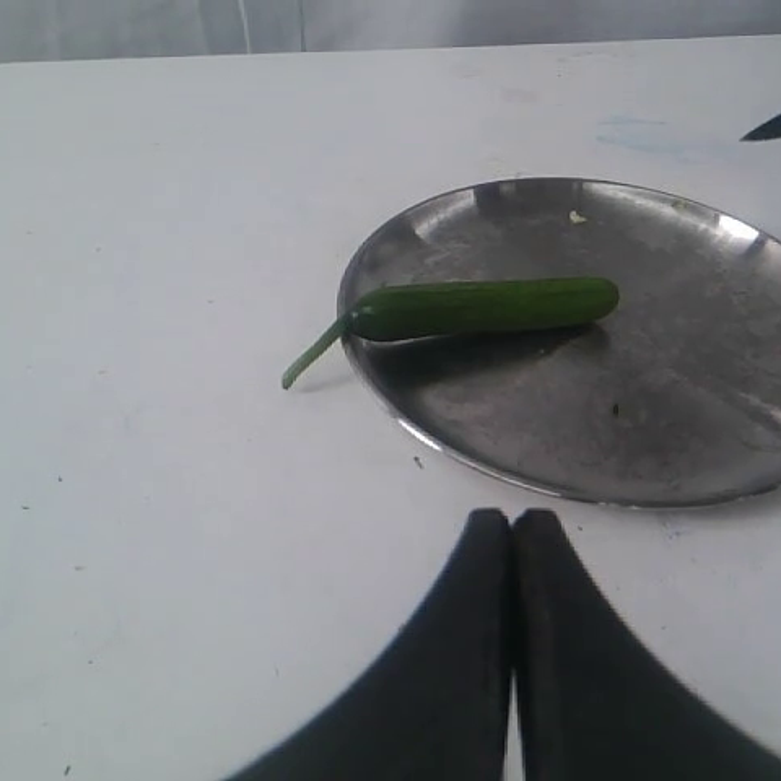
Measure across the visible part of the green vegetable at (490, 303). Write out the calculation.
Physical size ≈ 13.4 cm
Edge pixels: (316, 342), (604, 279)
Size in the image = √((604 - 316)² + (342 - 279)²) = 295 px
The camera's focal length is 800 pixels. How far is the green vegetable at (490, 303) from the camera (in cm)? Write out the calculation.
Distance = focal length · physical size / size in the image = 800 · 13.4 / 295 = 36.3 cm
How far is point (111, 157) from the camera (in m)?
0.502
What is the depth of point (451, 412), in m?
0.327
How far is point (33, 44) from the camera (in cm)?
66.2
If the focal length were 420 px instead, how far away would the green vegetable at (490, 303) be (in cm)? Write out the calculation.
Distance = focal length · physical size / size in the image = 420 · 13.4 / 295 = 19.1 cm
